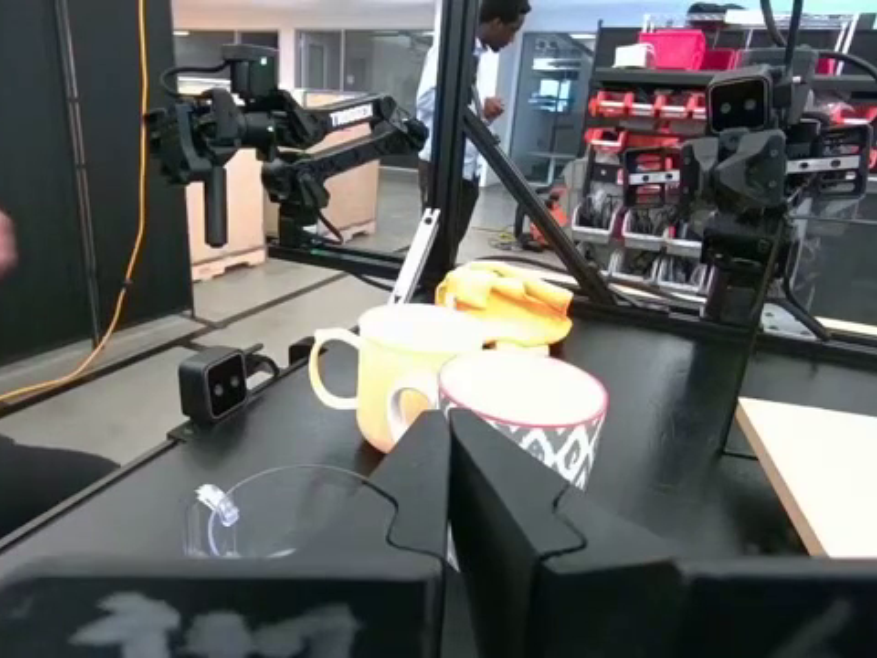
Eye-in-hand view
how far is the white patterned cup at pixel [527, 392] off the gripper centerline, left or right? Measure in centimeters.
right by 5.8
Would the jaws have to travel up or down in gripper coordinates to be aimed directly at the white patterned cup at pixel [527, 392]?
down
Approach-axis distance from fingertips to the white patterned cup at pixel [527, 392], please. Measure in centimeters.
16.5
